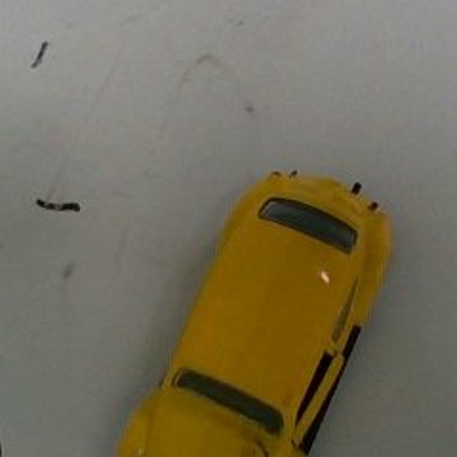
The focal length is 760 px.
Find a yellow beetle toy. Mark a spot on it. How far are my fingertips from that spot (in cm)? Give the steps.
Where the fingertips would meet: at (290, 417), depth ~ 10.2 cm
Yellow beetle toy: at (261, 357), depth ~ 17.4 cm
Forward = object depth - fingertip depth = 17.4 - 10.2 = 7.2 cm
Right of the fingertips ~ 0.0 cm
Down from the fingertips ~ 0.1 cm
Distance = sqrt(forward**2 + right**2 + down**2) = sqrt(7.2**2 + 0.0**2 + 0.1**2) = 7.2 cm
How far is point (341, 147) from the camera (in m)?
0.22
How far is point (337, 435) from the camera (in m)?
0.20
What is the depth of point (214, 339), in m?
0.18
